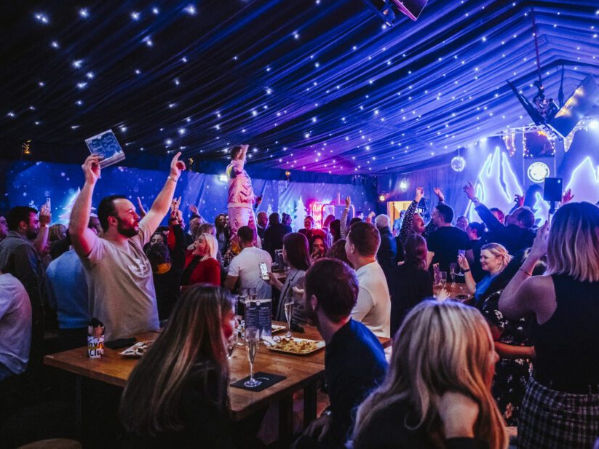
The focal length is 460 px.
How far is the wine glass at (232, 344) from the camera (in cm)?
230.7
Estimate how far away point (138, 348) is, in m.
2.45
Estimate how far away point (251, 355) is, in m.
2.09
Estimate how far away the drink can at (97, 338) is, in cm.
243.8
